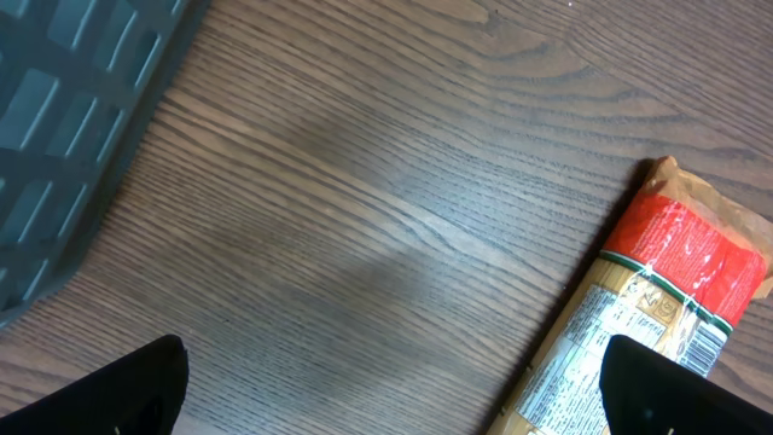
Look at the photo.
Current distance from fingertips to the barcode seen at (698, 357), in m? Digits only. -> 0.204
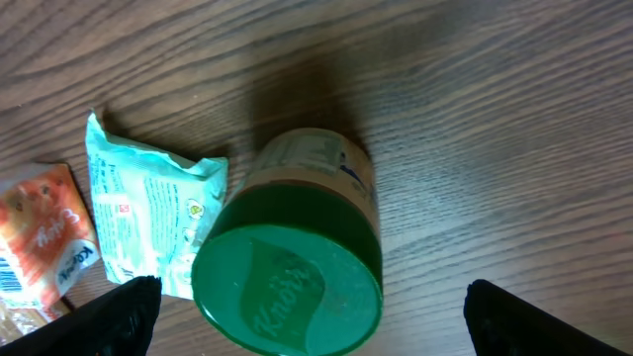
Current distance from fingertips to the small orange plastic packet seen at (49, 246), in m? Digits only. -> 0.180
